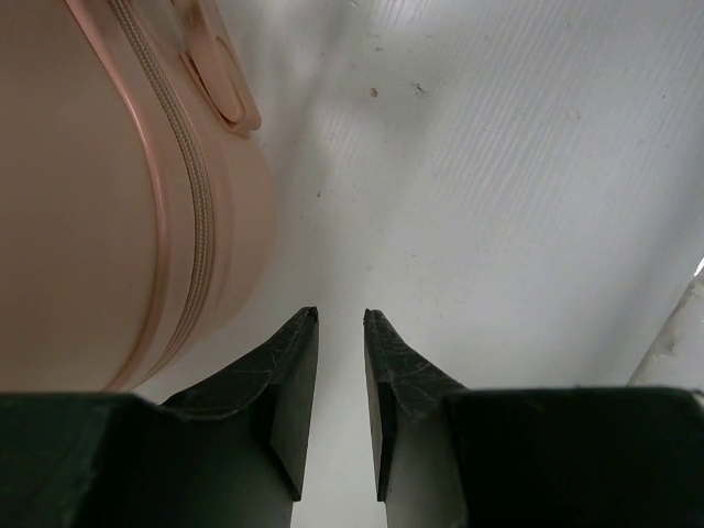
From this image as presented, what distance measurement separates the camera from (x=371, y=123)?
0.262 meters

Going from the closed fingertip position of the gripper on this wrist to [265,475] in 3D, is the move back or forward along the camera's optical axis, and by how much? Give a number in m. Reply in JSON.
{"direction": "back", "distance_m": 0.076}

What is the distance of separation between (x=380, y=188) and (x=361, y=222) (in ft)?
0.079

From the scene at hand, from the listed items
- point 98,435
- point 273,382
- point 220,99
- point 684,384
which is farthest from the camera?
point 684,384

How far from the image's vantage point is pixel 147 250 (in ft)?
0.529

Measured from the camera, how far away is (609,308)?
0.803 ft

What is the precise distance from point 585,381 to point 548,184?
11.8 cm

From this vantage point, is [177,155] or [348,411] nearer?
[177,155]

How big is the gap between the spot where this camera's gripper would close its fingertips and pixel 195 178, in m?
0.089

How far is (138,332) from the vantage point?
165 millimetres

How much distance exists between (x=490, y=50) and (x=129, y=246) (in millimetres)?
213

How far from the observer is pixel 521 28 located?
235 millimetres

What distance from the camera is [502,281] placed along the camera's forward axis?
25.7 cm

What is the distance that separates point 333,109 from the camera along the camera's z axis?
26.6 centimetres

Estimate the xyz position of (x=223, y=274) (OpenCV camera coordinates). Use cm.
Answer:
(-6.4, 0.2, 20.9)

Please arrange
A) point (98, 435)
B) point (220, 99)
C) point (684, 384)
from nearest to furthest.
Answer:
point (98, 435)
point (220, 99)
point (684, 384)

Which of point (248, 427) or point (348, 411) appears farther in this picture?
point (348, 411)

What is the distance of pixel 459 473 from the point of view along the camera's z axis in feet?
0.104

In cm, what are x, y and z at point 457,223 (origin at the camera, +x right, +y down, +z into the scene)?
(6.1, -2.8, 25.8)

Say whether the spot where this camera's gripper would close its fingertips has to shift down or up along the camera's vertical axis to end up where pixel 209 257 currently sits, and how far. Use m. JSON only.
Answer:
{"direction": "up", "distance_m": 0.022}

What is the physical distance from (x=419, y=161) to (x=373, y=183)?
1.22 inches

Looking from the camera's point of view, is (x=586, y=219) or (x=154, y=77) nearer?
(x=154, y=77)

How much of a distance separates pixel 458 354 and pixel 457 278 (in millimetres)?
48

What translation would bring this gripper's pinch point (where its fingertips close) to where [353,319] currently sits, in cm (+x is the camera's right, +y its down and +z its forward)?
(0.5, 1.6, 13.4)

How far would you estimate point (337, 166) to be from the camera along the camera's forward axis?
27.1cm

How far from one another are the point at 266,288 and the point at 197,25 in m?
0.160

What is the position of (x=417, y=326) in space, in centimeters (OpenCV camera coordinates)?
(4.0, 3.5, 27.4)
